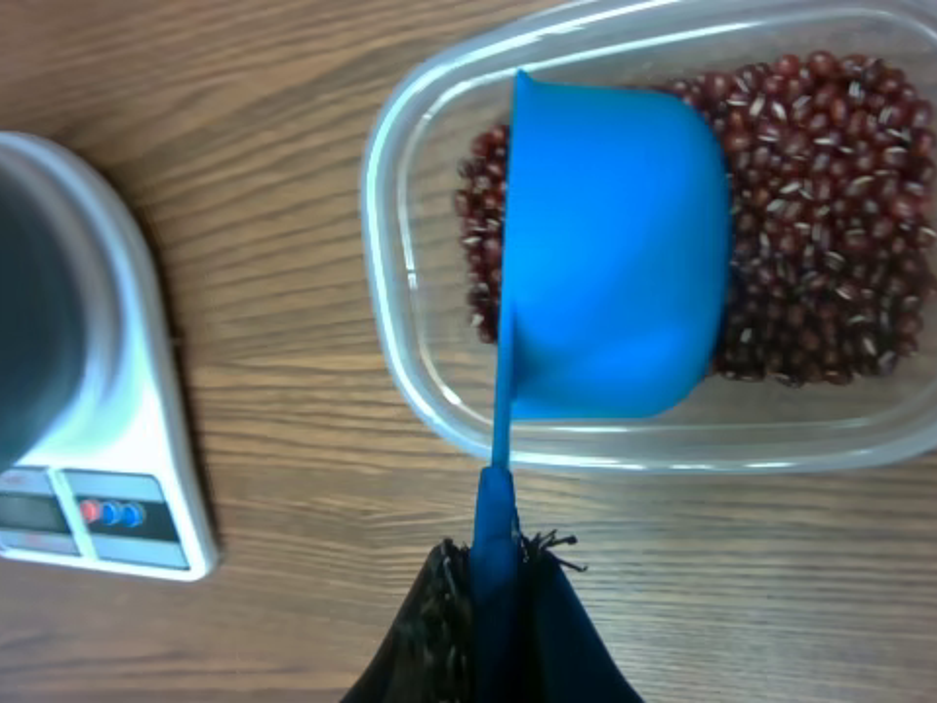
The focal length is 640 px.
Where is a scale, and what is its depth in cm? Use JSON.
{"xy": [94, 506], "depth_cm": 31.7}
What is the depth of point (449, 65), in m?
0.161
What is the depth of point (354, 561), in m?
0.298
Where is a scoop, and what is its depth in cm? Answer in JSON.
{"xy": [619, 188], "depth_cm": 12.7}
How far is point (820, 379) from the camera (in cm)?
17.7
